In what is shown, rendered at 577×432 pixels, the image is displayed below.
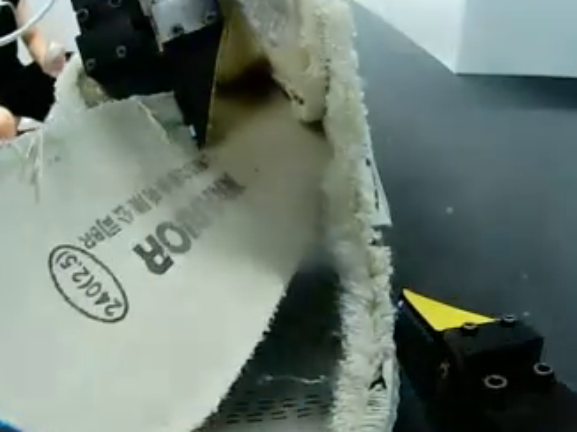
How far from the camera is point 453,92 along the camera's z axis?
0.29 m

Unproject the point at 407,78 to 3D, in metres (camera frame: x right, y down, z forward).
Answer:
(0.108, -0.121, 0.308)

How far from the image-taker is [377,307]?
3.45 inches

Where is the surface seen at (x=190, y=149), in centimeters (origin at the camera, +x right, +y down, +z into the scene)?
(-3.0, -2.0, 11.0)

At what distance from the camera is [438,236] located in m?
0.17

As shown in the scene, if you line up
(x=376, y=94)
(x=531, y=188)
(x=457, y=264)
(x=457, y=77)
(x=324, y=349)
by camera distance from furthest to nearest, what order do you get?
(x=457, y=77) > (x=376, y=94) > (x=531, y=188) > (x=457, y=264) > (x=324, y=349)

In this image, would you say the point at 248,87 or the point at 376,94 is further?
the point at 376,94

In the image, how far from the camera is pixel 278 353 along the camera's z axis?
12.1 centimetres

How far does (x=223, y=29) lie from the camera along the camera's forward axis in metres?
0.11

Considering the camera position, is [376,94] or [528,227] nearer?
[528,227]

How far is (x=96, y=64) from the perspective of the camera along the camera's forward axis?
0.10 m

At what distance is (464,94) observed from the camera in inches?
11.27

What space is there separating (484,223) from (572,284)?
0.06 meters

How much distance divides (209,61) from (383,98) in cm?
20.4

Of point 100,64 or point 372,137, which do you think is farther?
point 372,137

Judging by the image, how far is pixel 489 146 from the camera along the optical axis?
228 mm

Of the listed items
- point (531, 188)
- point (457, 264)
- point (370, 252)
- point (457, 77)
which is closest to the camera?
point (370, 252)

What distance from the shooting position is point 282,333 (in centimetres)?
12.5

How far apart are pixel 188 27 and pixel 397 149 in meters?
0.16

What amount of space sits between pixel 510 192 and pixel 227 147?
0.17 meters

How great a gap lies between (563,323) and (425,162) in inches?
5.00

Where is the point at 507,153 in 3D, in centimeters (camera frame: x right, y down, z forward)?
(14.9, -3.8, 22.1)

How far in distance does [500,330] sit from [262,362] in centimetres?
7.6
